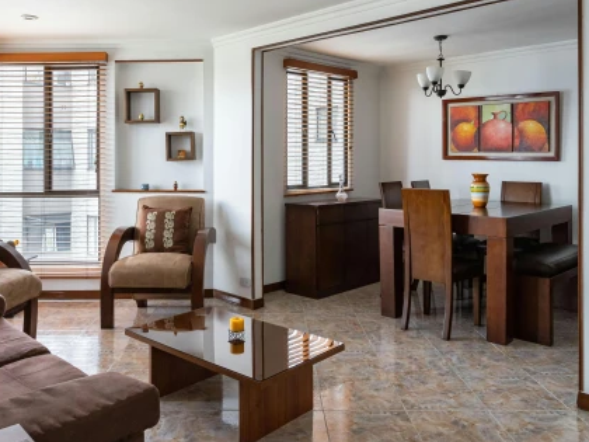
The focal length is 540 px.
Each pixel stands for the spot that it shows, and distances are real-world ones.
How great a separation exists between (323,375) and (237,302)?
69.9 inches

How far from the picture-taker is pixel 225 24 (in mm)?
4304

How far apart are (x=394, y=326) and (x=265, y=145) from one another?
1.94m

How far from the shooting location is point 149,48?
4.95 meters

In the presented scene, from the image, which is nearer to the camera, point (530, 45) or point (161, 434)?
point (161, 434)

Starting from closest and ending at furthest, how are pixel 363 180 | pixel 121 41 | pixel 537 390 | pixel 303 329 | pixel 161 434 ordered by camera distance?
pixel 161 434
pixel 537 390
pixel 303 329
pixel 121 41
pixel 363 180

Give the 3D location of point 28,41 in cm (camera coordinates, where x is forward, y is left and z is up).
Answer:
(479, 248, 168)

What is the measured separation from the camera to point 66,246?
5.09m

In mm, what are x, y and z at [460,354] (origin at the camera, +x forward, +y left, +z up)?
(3713, -1089, -866)

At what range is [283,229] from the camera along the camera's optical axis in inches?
210

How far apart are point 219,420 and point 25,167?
3388 millimetres

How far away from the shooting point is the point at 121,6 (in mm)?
3775

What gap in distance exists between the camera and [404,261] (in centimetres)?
448

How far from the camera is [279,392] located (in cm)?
263

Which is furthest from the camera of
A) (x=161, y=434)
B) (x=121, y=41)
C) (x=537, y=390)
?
(x=121, y=41)

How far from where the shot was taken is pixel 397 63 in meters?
6.15

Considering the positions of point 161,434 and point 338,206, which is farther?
point 338,206

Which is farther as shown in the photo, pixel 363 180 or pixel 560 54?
pixel 363 180

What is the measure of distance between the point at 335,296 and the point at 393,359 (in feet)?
5.51

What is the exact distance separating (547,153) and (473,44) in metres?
1.28

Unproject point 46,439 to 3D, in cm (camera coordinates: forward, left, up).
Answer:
(133, 60, -52)

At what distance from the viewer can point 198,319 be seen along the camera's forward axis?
3.25m

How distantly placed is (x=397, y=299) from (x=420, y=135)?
2.31 m
